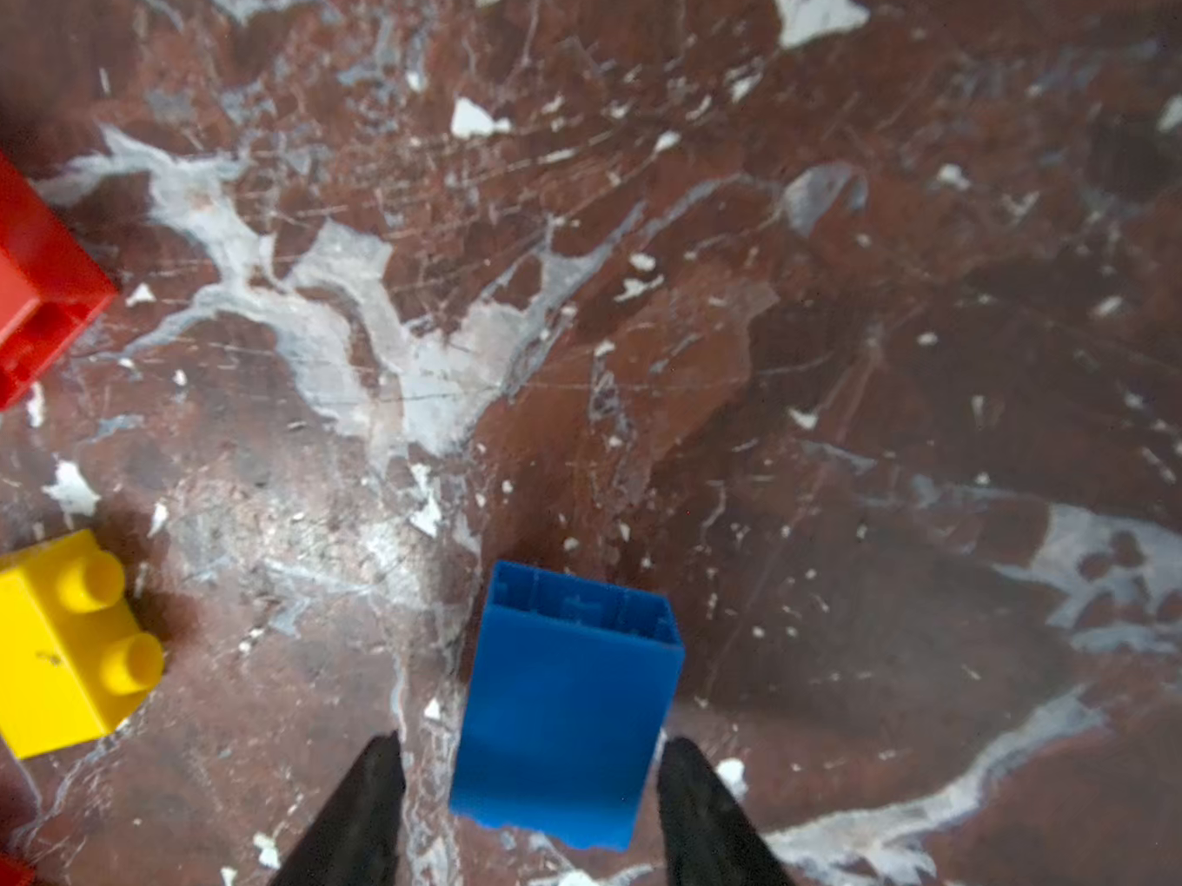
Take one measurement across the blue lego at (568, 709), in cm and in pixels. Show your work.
Real span: about 3.1 cm
Edge pixels: (469, 688), (659, 730)
Span in pixels = sqrt((659 - 469)^2 + (730 - 688)^2) = 195 px
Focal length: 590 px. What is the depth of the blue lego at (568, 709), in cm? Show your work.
Depth = focal length * real span / span in pixels = 590 * 3.1 / 195 = 9.4 cm
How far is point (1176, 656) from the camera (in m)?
0.102
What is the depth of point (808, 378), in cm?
9.4
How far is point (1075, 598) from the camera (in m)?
0.100
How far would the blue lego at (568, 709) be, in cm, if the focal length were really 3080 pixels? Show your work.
Depth = focal length * real span / span in pixels = 3080 * 3.1 / 195 = 49.0 cm
